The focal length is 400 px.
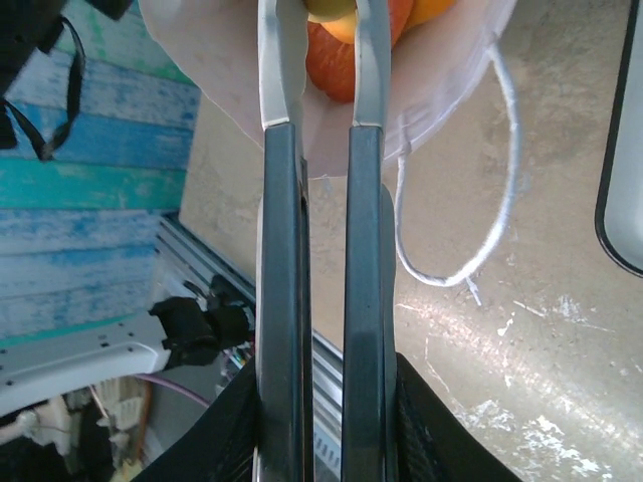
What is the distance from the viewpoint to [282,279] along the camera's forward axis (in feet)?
0.266

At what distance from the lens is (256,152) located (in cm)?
57.0

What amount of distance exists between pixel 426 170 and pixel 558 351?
0.199m

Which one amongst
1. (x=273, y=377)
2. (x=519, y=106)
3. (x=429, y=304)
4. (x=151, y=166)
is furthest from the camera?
(x=151, y=166)

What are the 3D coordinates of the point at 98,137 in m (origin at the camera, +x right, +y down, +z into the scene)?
(-0.364, -0.166, 0.638)

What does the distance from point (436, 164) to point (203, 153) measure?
42.6 centimetres

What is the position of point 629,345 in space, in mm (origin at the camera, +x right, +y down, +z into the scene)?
(230, 80, 290)

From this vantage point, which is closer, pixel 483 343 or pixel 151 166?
pixel 483 343

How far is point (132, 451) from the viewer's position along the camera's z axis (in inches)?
35.29

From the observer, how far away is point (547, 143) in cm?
32.0

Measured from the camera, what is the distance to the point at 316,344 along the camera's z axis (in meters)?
0.511

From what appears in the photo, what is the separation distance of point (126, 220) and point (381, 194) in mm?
750

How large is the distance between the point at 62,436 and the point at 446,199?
140.4 centimetres

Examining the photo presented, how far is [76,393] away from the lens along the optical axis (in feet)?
3.837

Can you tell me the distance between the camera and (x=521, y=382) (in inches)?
13.48

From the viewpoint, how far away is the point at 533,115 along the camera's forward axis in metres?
0.326

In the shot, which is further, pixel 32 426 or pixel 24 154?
pixel 32 426

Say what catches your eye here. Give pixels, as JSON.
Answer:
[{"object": "cord handle", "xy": [512, 161]}]
